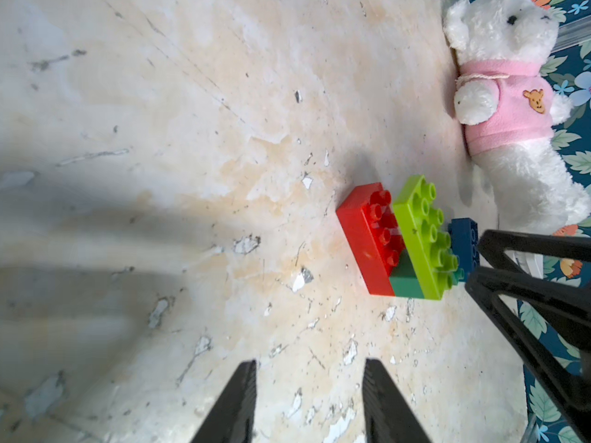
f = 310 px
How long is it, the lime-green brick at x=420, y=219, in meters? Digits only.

0.063

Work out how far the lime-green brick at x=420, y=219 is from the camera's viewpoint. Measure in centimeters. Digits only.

16.0

